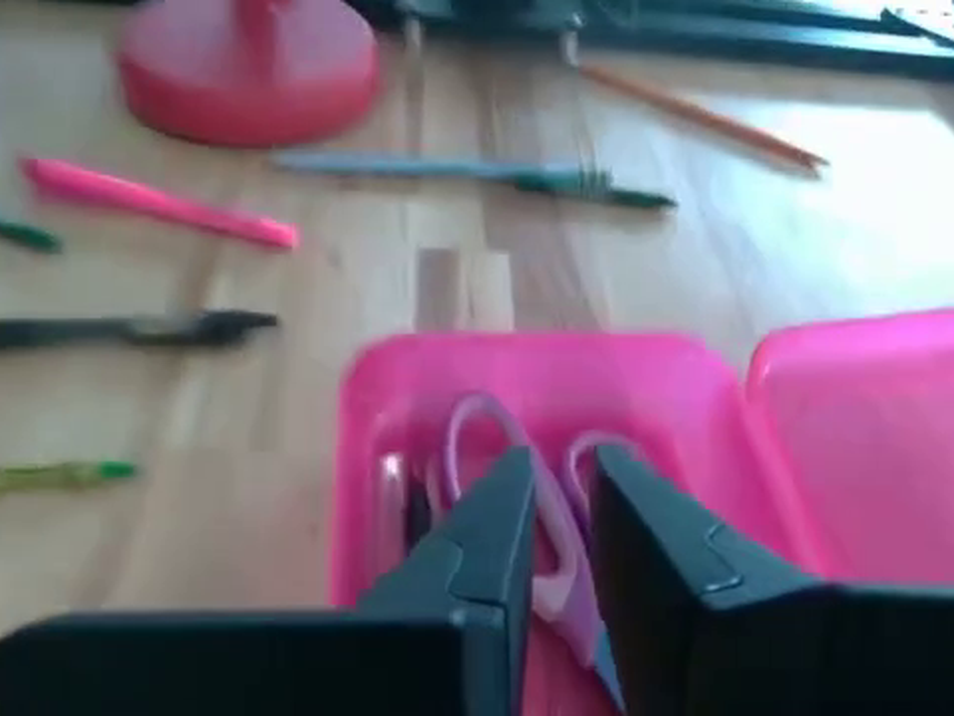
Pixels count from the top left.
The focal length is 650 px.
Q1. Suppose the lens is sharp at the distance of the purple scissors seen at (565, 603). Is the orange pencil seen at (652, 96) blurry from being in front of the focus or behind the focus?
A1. Behind the focus

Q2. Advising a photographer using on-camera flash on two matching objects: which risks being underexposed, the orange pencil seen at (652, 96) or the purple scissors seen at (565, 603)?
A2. The orange pencil

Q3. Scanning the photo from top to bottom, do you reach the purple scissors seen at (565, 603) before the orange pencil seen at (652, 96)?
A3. No

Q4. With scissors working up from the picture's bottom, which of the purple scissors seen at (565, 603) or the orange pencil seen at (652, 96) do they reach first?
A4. The purple scissors

